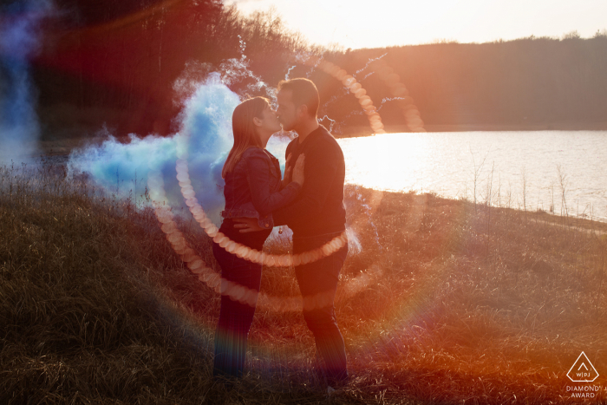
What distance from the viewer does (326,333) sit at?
258cm

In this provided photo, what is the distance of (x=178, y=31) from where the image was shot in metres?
21.8

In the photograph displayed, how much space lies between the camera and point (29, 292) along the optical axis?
11.9ft

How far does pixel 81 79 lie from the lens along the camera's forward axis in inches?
841

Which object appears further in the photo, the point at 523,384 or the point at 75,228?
the point at 75,228

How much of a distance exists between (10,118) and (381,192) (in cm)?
1607

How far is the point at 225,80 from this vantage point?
17.6m

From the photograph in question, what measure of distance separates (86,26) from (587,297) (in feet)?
75.1

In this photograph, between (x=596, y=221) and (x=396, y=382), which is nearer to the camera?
(x=396, y=382)

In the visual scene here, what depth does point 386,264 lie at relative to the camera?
5637 mm

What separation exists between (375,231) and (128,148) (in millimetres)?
5641

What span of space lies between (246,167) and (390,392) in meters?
1.84

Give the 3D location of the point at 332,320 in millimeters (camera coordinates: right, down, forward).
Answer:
(178, 725, 2596)

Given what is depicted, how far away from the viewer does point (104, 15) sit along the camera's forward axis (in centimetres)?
2059

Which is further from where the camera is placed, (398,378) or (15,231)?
(15,231)

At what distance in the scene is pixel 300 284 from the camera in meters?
2.66

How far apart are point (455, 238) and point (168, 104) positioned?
17.7m

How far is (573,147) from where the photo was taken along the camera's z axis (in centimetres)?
3531

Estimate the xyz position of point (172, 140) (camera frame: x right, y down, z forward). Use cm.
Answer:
(-273, -130, 877)

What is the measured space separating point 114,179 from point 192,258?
4.43m

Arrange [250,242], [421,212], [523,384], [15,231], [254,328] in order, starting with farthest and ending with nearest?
1. [421,212]
2. [15,231]
3. [254,328]
4. [523,384]
5. [250,242]

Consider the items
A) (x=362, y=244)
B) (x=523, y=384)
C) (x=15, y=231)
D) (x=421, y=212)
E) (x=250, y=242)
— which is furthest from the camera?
(x=421, y=212)

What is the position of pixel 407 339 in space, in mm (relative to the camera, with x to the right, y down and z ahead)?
(916, 1202, 3705)
